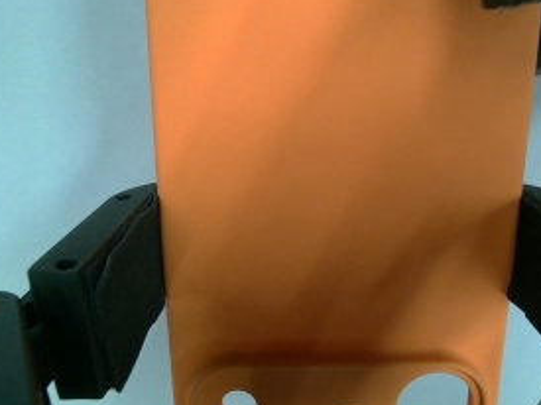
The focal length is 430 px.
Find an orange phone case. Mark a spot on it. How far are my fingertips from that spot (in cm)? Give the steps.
Where the fingertips would meet: pixel (347, 216), depth ≈ 11.2 cm
Orange phone case: pixel (341, 81), depth ≈ 7.5 cm
Ahead = object depth - fingertip depth = 7.5 - 11.2 = -3.7 cm
Right of the fingertips ≈ -0.4 cm
Down from the fingertips ≈ -2.4 cm
Straight-line distance = √(ahead² + right² + down²) = √((-3.7)² + (-0.4)² + (-2.4)²) = 4.4 cm
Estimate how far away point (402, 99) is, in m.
0.076
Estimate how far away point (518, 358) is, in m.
0.190
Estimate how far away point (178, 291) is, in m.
0.084
